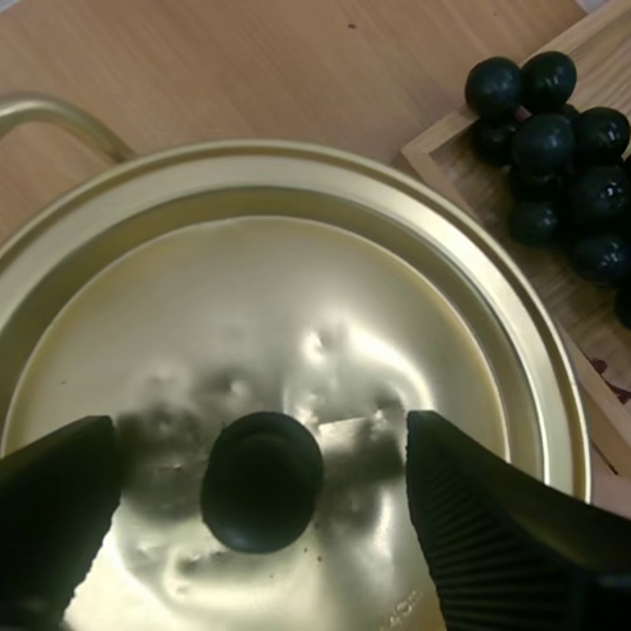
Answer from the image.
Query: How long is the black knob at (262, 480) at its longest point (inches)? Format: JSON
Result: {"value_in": 1.3}
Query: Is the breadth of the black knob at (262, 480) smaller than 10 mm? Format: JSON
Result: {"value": false}
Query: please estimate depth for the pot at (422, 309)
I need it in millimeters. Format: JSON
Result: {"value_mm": 140}
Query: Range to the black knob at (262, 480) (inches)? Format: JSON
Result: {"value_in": 4.0}
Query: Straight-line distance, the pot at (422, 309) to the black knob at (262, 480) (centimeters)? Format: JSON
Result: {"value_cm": 6.5}
